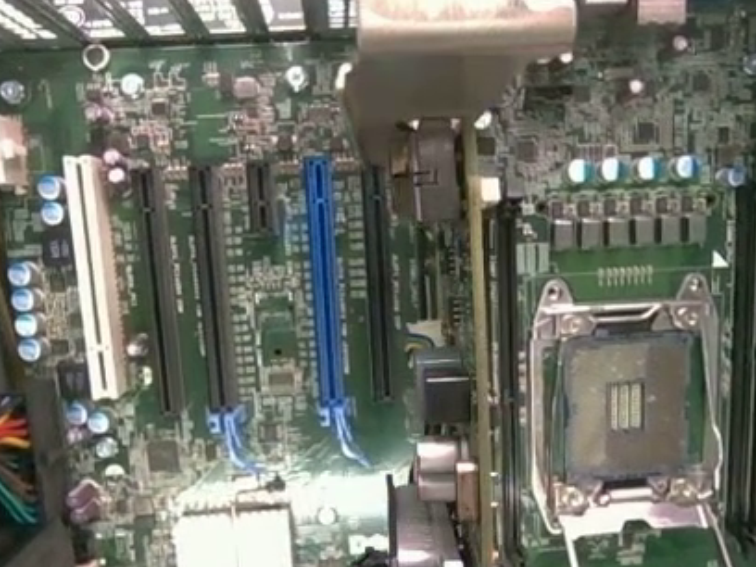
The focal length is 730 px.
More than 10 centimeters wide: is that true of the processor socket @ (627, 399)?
No
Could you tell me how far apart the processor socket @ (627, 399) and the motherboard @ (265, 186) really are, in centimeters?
16.0 centimeters
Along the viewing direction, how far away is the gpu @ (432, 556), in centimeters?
12.4 centimeters
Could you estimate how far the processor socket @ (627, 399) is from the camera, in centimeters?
28.8 centimeters
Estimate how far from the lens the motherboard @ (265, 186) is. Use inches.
10.1 inches
